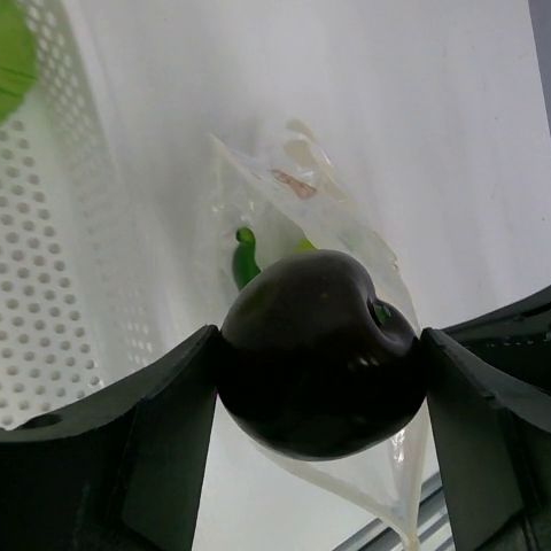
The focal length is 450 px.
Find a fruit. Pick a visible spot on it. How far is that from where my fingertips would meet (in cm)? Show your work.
Where the fingertips would meet: at (325, 337), depth ≈ 14.9 cm
Fruit: at (320, 379), depth ≈ 11.1 cm
Ahead = object depth − fingertip depth = 11.1 − 14.9 = -3.8 cm
Right of the fingertips ≈ -0.1 cm
Down from the fingertips ≈ 0.5 cm
Total distance = √(ahead² + right² + down²) = √((-3.8)² + (-0.1)² + 0.5²) = 3.8 cm
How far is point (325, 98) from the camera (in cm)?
44.1
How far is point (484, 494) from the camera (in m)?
0.09
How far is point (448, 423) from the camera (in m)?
0.11
